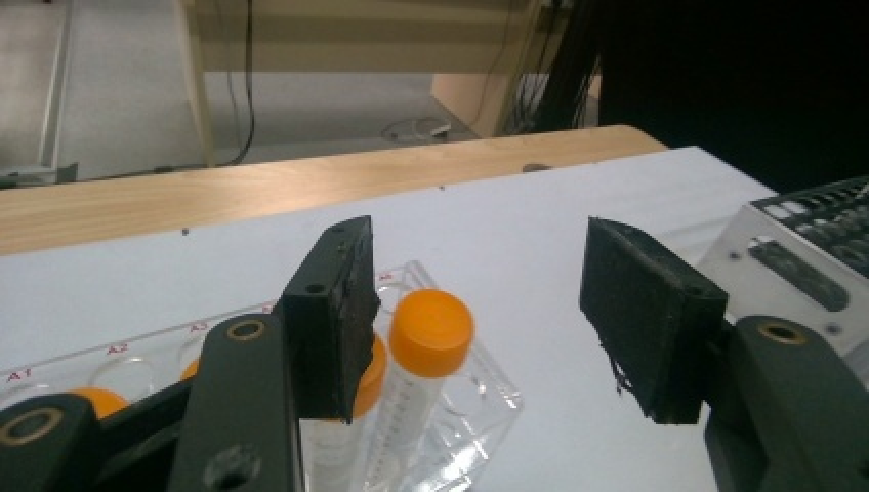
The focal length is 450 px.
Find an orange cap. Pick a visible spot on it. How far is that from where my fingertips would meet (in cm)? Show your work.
Where the fingertips would meet: pixel (473, 253), depth ≈ 11.2 cm
Orange cap: pixel (433, 322), depth ≈ 11.0 cm
Forward = object depth − fingertip depth = 11.0 − 11.2 = -0.2 cm
Right of the fingertips ≈ -1.0 cm
Down from the fingertips ≈ 1.7 cm
Distance = √(forward² + right² + down²) = √((-0.2)² + (-1.0)² + 1.7²) = 2.0 cm
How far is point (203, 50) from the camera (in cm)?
125.4
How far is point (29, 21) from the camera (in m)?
2.146
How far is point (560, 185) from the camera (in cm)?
42.9
